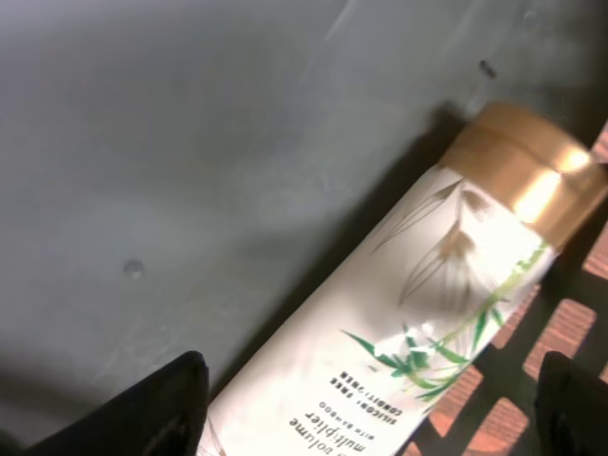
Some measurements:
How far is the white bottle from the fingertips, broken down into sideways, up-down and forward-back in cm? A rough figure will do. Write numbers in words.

one centimetre to the left, four centimetres down, three centimetres forward

